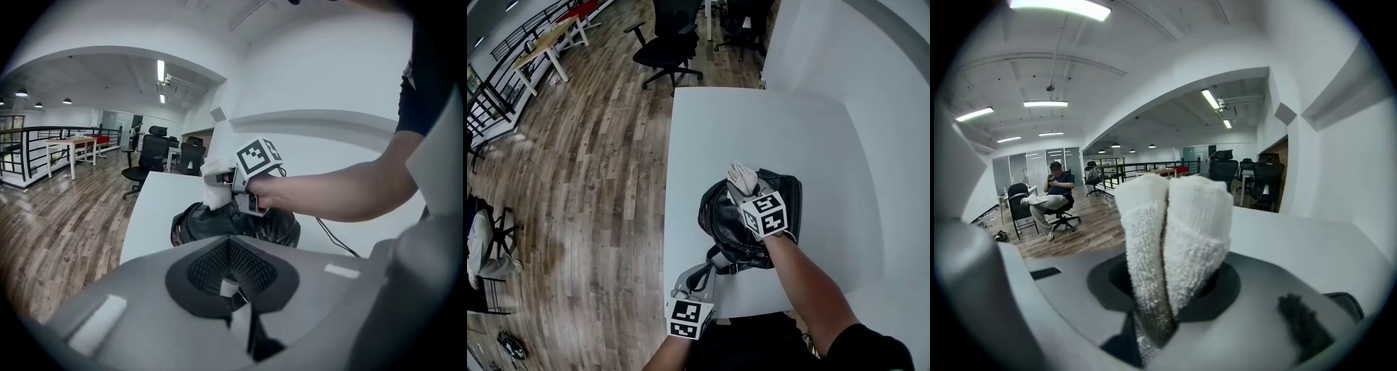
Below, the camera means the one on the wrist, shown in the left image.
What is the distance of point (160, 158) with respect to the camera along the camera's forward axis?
4.625ft

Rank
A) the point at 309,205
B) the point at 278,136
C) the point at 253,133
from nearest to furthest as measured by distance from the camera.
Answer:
the point at 309,205 → the point at 278,136 → the point at 253,133

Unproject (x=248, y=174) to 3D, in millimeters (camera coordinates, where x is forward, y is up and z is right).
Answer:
(208, 18, 41)

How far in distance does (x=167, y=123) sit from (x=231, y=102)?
4.993 meters

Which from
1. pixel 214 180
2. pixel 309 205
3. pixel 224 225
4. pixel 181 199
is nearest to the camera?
pixel 309 205

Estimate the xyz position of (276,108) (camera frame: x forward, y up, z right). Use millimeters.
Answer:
(820, 678, 436)

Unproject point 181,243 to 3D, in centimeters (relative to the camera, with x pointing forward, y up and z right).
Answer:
(22.4, -13.8, -10.7)

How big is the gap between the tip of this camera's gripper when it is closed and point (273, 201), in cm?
14.1

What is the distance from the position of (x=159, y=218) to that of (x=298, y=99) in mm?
1145

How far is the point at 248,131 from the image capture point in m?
1.365

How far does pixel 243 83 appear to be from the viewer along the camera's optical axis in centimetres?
125.8

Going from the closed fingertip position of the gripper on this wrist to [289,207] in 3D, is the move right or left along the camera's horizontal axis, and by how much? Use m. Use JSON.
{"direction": "right", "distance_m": 0.116}

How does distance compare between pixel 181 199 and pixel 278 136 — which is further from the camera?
pixel 278 136

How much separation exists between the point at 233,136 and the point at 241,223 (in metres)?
1.548

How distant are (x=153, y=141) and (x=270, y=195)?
2.012 meters

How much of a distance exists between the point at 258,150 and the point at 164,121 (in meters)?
6.380

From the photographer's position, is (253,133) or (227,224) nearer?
(227,224)

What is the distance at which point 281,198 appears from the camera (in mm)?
203

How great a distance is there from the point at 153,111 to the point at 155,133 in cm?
452.2

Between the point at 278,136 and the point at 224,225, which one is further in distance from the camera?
the point at 278,136

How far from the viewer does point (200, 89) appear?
2803 millimetres

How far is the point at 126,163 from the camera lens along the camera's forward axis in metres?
2.741

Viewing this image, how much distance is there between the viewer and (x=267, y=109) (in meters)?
0.903

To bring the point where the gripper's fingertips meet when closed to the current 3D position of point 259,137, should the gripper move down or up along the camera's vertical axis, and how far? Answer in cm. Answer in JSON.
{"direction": "up", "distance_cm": 14.4}

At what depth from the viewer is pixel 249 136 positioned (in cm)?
132.1

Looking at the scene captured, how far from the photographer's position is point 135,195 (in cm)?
151.1

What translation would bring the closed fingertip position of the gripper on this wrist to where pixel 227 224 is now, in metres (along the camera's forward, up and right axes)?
(0.202, -0.067, -0.008)
